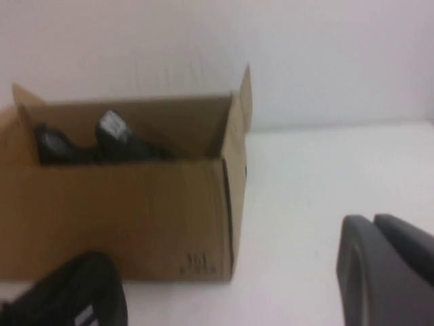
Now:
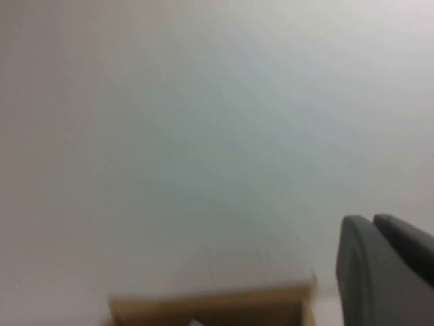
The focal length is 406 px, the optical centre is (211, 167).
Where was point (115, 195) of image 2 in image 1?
out of view
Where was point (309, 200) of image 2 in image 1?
out of view
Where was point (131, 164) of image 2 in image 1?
out of view
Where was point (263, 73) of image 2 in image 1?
out of view
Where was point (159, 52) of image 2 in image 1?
out of view
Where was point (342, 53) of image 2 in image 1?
out of view
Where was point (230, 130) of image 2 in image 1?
out of view
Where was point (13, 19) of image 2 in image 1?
out of view
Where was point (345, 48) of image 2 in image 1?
out of view
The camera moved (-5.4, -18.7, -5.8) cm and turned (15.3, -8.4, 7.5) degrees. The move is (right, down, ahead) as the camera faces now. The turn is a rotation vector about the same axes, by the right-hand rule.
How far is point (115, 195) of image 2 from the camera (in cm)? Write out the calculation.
In image 1: out of view, so can't triangulate
Depth by eye: about 77.8 cm
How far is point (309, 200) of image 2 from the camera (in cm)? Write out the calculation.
In image 1: out of view, so can't triangulate
Depth by eye: about 73.7 cm
